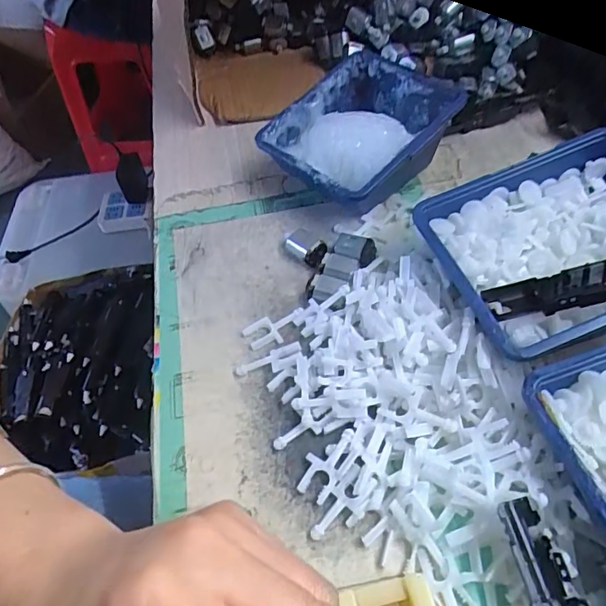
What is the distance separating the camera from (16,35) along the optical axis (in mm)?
1499

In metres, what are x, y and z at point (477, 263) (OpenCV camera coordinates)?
(0.105, -0.024, 0.309)

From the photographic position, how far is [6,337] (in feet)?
2.24

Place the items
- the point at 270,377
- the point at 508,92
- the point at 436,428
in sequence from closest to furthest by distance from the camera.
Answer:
1. the point at 436,428
2. the point at 270,377
3. the point at 508,92

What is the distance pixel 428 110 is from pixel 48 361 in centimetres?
54.6

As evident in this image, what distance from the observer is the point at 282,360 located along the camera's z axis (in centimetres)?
30.9

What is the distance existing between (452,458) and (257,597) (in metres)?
0.14

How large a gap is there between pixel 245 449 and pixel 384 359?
9.4 cm

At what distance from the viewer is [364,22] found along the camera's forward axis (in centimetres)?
47.1

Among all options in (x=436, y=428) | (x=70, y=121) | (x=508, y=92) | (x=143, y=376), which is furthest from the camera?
(x=70, y=121)

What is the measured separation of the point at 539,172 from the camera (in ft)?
1.08

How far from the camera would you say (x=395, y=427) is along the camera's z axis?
270mm

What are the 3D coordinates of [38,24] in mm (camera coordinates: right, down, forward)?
(-728, -767, 1411)

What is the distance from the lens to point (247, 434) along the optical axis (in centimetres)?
28.9

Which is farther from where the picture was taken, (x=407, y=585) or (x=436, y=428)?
(x=436, y=428)

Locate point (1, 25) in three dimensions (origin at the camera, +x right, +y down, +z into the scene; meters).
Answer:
(-0.941, -0.864, 1.594)

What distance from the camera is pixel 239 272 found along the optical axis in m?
0.36

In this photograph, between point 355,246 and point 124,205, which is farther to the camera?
point 124,205

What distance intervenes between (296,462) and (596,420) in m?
0.15

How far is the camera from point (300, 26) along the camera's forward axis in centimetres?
55.8

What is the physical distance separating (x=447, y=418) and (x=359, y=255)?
0.13 m

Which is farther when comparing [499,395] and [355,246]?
[355,246]

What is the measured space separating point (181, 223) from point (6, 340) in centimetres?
42.7
